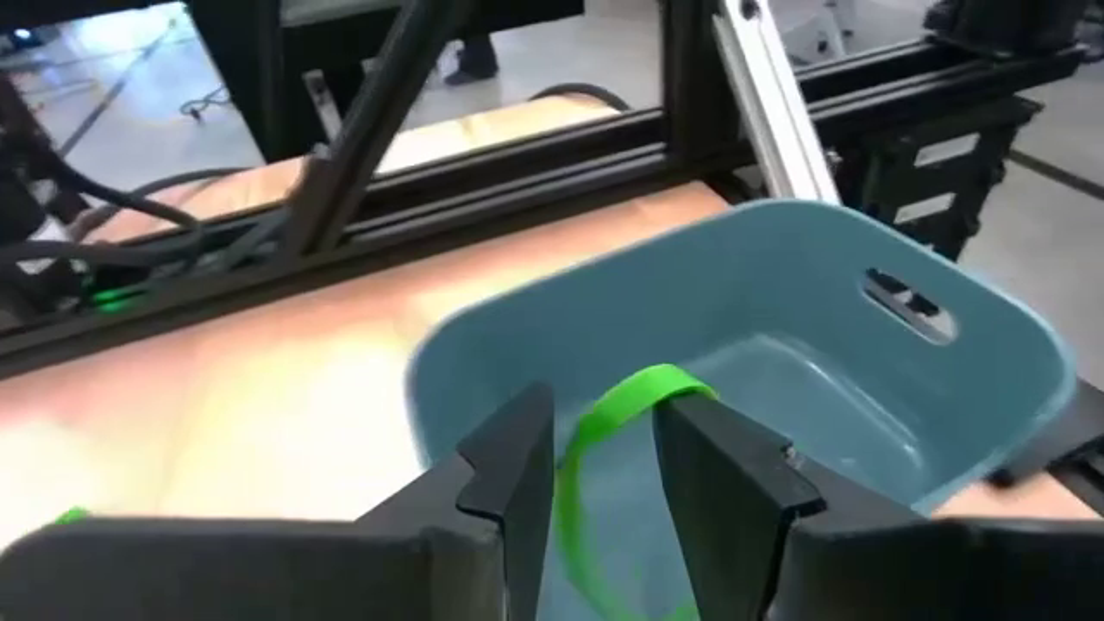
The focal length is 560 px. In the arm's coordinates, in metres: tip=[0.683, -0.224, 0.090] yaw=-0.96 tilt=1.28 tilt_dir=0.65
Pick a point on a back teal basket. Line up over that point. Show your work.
Back teal basket: pixel (733, 301)
Where the gripper would land: (630, 603)
Gap right in the image ≈ 0.050 m
Gap up in the image ≈ 0.093 m
Image right, in the arm's axes = (cos(yaw), sin(yaw)) = (cos(-0.96), sin(-0.96)) = (0.574, -0.819)
Image up, in the arm's axes = (-sin(yaw), cos(yaw)) = (0.819, 0.574)
Move = gap right × image right + gap up × image up = 0.050 × (0.574, -0.819) + 0.093 × (0.819, 0.574) = (0.105, 0.012) m
Goal = tip + move = (0.683, -0.224) + (0.105, 0.012) = (0.788, -0.212) m
Length of the move = √(0.105² + 0.012²) = 0.106 m
Already lined up (within 0.02 m)? 0.106 ≥ 0.02, so no
